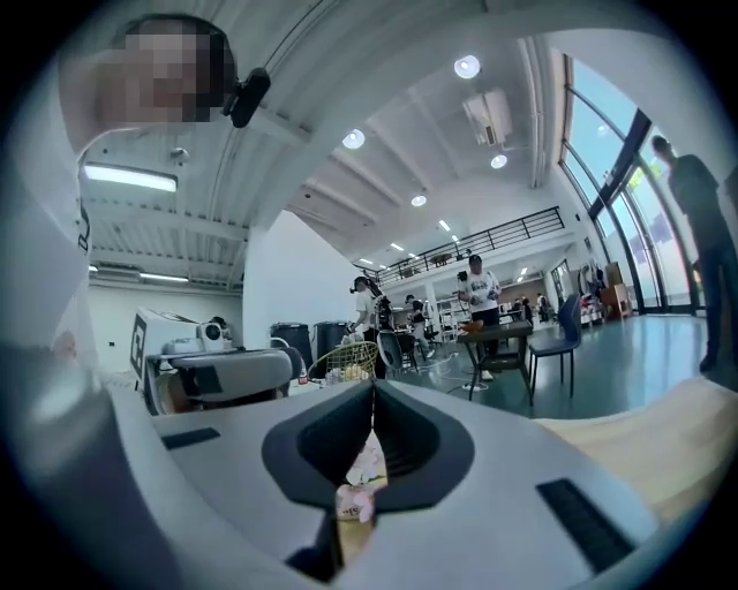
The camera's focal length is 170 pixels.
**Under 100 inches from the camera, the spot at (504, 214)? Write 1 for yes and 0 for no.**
0

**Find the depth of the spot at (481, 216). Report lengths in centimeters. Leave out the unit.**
532.4

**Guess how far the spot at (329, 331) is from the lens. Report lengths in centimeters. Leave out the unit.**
302.6

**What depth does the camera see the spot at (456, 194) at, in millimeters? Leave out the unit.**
5776

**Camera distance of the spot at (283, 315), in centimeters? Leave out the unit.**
269.9

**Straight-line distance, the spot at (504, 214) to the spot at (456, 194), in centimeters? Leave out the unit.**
200.0

